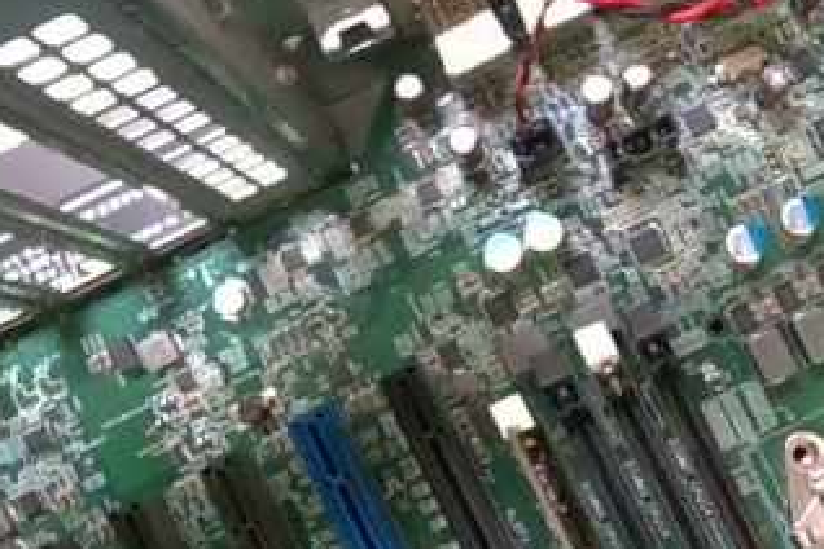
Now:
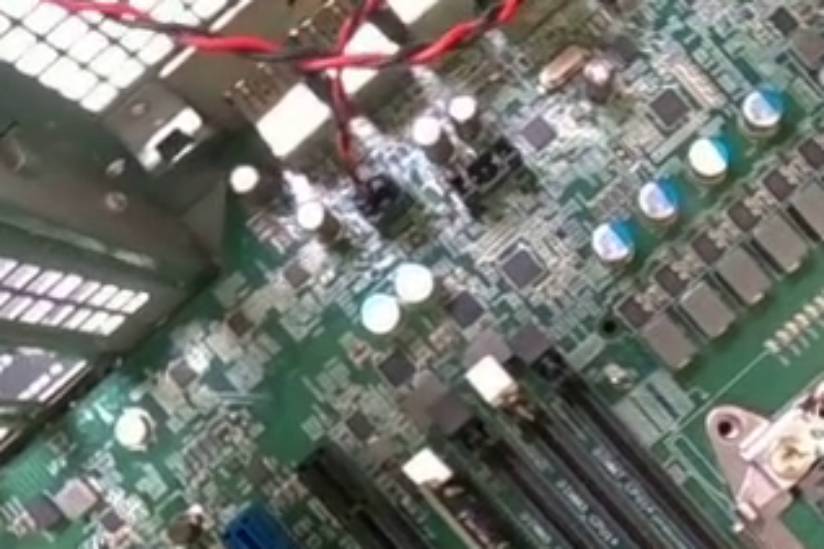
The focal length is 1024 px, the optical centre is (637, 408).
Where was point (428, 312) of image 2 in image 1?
[547, 263]
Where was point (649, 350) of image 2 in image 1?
[749, 359]
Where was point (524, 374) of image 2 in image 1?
[626, 349]
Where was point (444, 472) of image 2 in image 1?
[527, 422]
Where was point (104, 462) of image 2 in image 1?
[194, 323]
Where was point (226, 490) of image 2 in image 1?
[304, 382]
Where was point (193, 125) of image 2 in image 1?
[380, 22]
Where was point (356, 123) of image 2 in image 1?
[533, 63]
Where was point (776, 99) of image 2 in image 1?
out of view
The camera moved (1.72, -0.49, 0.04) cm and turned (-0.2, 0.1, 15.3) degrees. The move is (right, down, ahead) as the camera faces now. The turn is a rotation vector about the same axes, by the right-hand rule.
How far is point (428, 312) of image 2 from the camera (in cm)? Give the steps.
Match in image 1: (547, 263)
Lens distortion: small
Corrected for the turn = (547, 263) rotated by (0.2, -0.1, -15.3) degrees = (510, 289)
Disparity in x = 510 − 428 = 82 px
Pixels from centre = 510 − 637 = -127 px
Depth = (focal length × move right − pixels from centre × move ahead) / disparity = (1024 × 1.72 − (-127) × 0.04) / 82 = (1761.28 − (-5.08)) / 82 = 1766.36 / 82 = 21.5 cm
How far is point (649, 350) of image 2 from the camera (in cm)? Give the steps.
Match in image 1: (749, 359)
Lens distortion: small
Corrected for the turn = (749, 359) rotated by (0.2, -0.1, -15.3) degrees = (730, 328)
Disparity in x = 730 − 649 = 81 px
Pixels from centre = 730 − 637 = 93 px
Depth = (focal length × move right − pixels from centre × move ahead) / disparity = (1024 × 1.72 − 93 × 0.04) / 81 = (1761.28 − 3.72) / 81 = 1757.56 / 81 = 21.7 cm
